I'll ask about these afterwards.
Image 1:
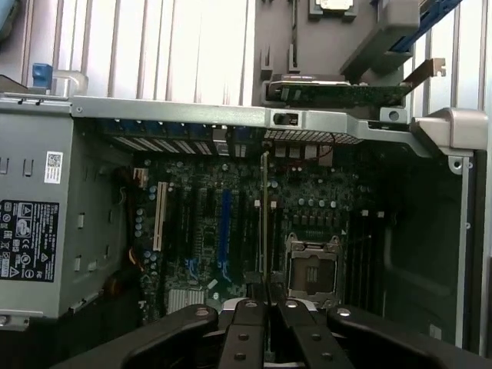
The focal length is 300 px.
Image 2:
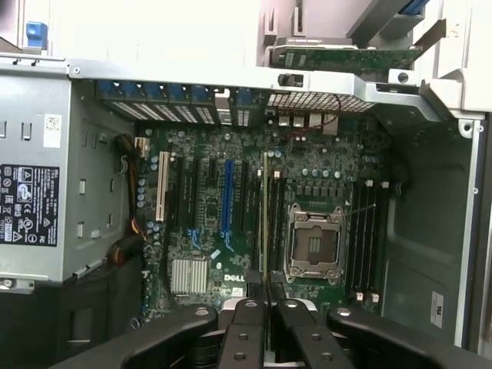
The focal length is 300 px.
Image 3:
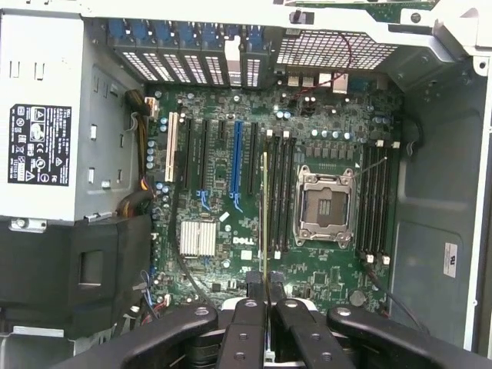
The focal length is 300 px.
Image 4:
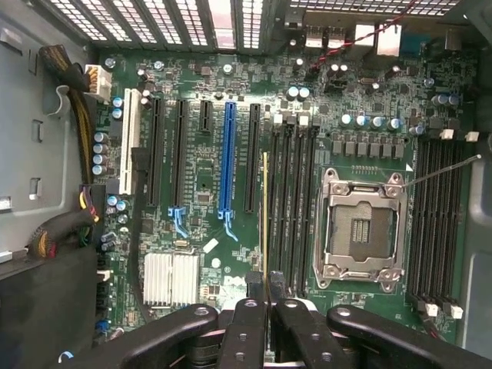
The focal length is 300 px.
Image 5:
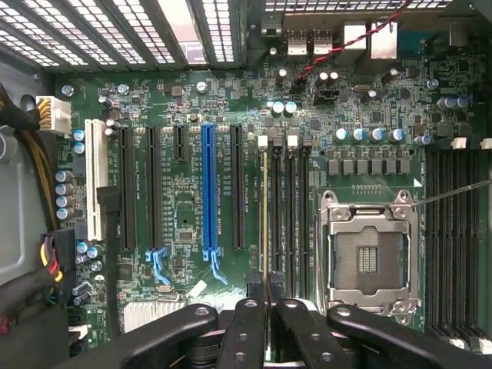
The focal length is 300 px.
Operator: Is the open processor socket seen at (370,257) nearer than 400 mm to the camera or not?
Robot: yes
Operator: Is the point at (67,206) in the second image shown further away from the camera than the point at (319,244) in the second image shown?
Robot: no
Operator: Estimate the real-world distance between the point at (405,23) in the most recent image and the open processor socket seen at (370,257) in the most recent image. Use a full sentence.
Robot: The Euclidean distance from the point at (405,23) in the most recent image to the open processor socket seen at (370,257) in the most recent image measures 162 mm.
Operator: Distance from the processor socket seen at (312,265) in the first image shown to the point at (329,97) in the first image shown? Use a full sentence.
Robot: The point at (329,97) in the first image shown and the processor socket seen at (312,265) in the first image shown are 210 mm apart.
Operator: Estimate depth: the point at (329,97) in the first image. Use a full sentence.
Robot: The distance from the camera to the point at (329,97) in the first image comes out to 362 mm.
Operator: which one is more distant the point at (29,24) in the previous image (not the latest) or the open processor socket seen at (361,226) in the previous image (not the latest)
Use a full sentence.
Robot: As for the point at (29,24) in the previous image (not the latest) and the open processor socket seen at (361,226) in the previous image (not the latest), the farther away is the open processor socket seen at (361,226) in the previous image (not the latest).
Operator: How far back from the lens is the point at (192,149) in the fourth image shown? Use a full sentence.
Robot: The depth of the point at (192,149) in the fourth image shown is 257 mm.
